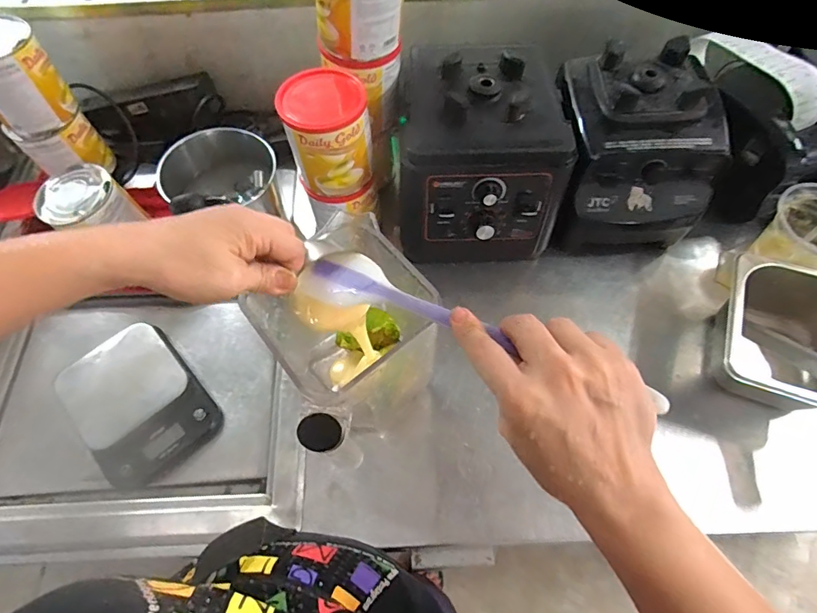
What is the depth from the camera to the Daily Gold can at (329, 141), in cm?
55.8
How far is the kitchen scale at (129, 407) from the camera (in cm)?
59.2
